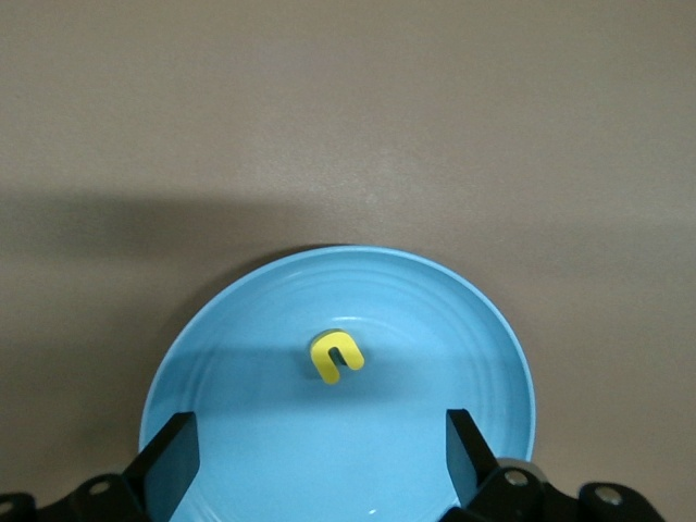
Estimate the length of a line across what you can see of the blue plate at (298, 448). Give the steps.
True size ≈ 18.4 cm
Opposite edges: (152, 383), (531, 383)
Apparent size = 531 − 152 = 379 px
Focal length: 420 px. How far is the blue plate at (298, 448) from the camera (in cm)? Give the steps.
Depth = focal length × true size ÷ apparent size = 420 × 18.4 ÷ 379 = 20.4 cm
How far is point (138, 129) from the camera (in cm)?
19.6
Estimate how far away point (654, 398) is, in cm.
26.5
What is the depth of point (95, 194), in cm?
19.6
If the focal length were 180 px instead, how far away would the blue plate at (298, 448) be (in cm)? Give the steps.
Depth = focal length × true size ÷ apparent size = 180 × 18.4 ÷ 379 = 8.7 cm
